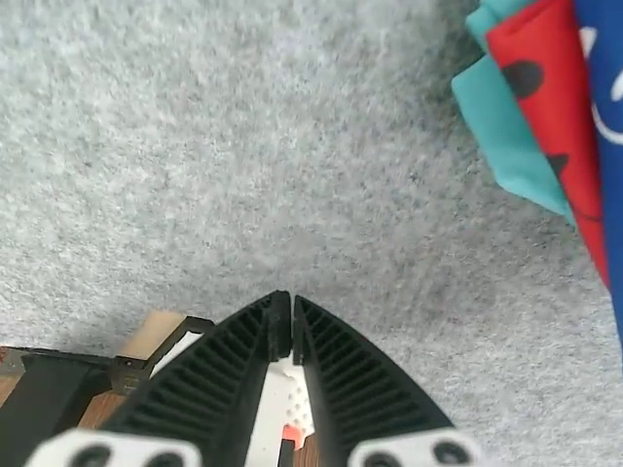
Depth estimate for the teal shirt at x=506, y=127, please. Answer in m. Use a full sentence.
The z-distance from the camera to the teal shirt at x=506, y=127 is 0.124 m.

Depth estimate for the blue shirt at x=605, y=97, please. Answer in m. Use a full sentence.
The z-distance from the camera to the blue shirt at x=605, y=97 is 0.094 m.

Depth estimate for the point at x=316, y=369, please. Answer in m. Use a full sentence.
The z-distance from the camera to the point at x=316, y=369 is 0.101 m.

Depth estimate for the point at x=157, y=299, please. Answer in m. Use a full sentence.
The z-distance from the camera to the point at x=157, y=299 is 0.229 m.

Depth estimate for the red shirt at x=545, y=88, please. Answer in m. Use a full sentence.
The z-distance from the camera to the red shirt at x=545, y=88 is 0.103 m.

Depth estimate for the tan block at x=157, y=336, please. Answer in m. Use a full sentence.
The z-distance from the camera to the tan block at x=157, y=336 is 0.253 m.

